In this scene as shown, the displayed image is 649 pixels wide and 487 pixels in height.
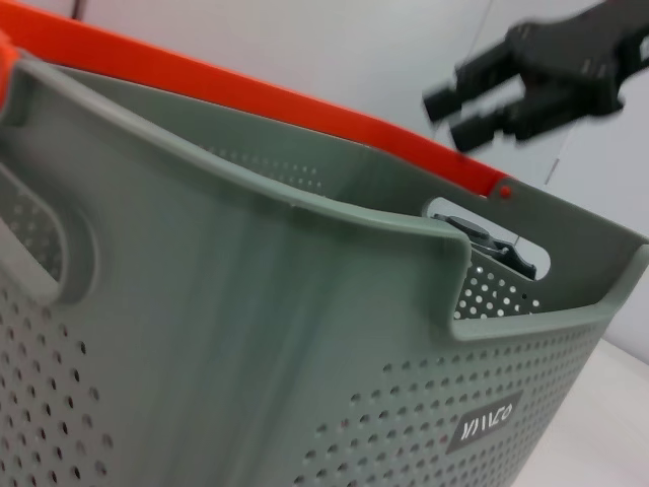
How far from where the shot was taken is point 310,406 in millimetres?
181

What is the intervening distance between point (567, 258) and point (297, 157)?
0.206m

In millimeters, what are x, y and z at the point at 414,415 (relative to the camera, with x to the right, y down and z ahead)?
(35, 62, 228)

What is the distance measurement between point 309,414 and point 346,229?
2.49 inches

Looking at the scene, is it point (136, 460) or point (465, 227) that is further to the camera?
point (465, 227)

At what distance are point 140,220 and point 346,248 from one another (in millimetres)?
55

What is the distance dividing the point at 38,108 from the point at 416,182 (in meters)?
0.364

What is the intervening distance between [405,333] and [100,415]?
0.096m

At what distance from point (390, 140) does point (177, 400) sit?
1.255ft

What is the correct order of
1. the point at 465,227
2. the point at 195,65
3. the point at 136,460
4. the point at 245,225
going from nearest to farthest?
the point at 245,225 → the point at 136,460 → the point at 195,65 → the point at 465,227

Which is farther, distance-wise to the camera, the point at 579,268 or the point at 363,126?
the point at 363,126

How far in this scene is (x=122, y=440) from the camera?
183mm

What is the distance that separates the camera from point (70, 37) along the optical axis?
0.326 metres

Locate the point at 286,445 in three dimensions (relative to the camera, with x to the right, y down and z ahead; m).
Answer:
(-0.009, 0.059, 0.183)

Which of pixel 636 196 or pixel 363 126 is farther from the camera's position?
pixel 636 196

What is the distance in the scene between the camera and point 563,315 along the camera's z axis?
0.926 ft

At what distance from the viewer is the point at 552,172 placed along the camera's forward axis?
95.2 cm

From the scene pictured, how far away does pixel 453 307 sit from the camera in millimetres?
194

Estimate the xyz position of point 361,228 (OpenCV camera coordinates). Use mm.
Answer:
(11, -5, 153)

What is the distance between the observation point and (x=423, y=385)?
0.725ft

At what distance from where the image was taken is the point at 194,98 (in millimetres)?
391

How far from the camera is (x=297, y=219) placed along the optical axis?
0.145 m

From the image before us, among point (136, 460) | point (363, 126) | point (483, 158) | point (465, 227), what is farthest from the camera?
point (483, 158)
